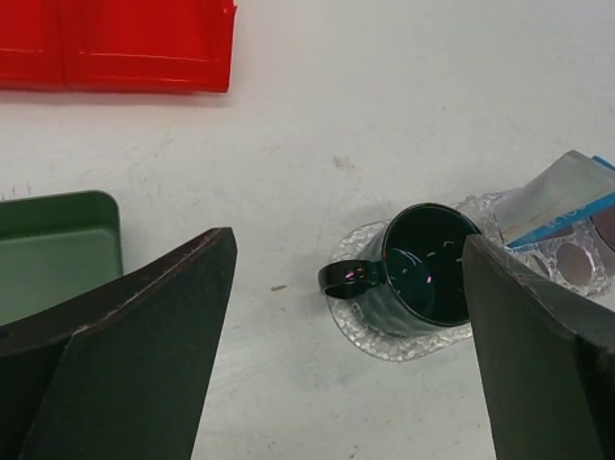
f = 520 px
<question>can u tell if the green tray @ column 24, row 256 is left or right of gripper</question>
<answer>left</answer>
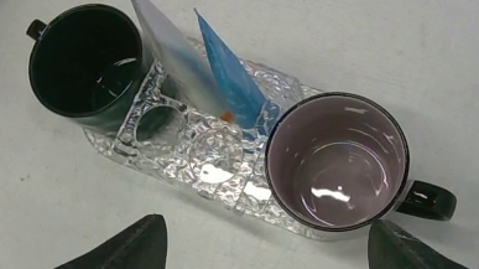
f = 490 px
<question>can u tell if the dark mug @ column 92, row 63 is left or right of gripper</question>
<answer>left</answer>
